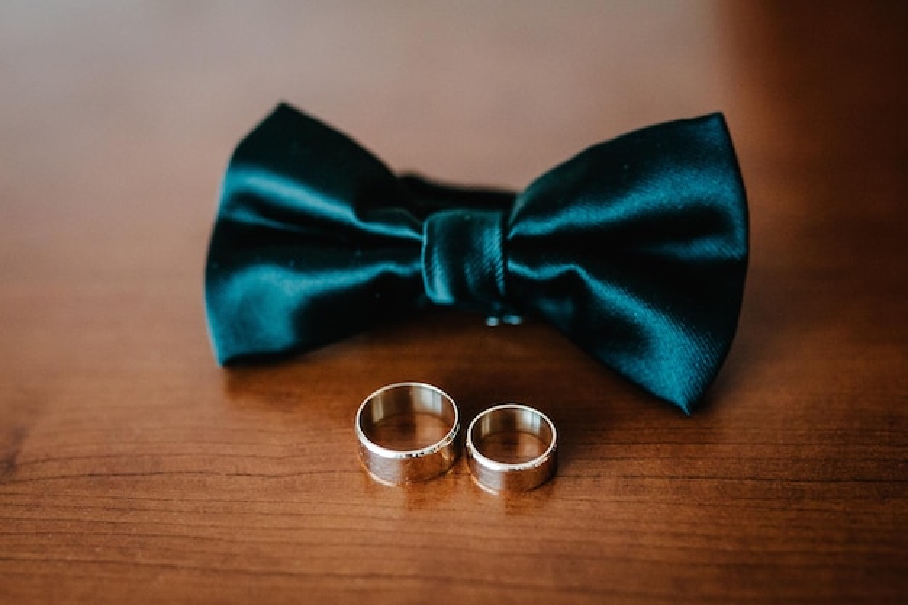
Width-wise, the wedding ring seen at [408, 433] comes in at 2 centimeters.
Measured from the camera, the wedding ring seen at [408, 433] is 32 centimeters away.
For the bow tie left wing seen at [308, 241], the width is 5 centimeters.
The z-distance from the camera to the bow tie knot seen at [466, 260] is 32 centimeters.
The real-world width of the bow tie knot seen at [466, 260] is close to 2 centimeters.
